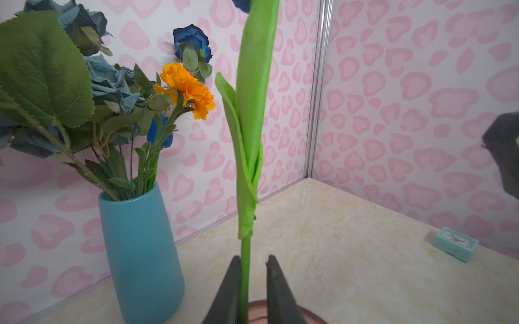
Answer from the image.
(1) If the image were flipped only top to bottom, which side of the blue tulip seen at (152, 132) would the stem seen at (246, 242) be on, left or right?
Solution: Right
(2) Which edge of the image, left or right, is the gripper closer to than the blue tulip seen at (152, 132) is?
Solution: Right
(3) If the gripper and the blue vase seen at (141, 250) were listed in the camera's left-to-right order, would the blue vase seen at (141, 250) come first?
Solution: Yes
(4) Hooking the blue vase seen at (141, 250) and towing it rightward across the picture would take it which way, away from the centre or toward the centre?
Solution: Toward the centre
(5) Scanning this photo from top to bottom, which do you reach first, the blue vase seen at (141, 250) or the blue tulip seen at (152, 132)?
Solution: The blue tulip
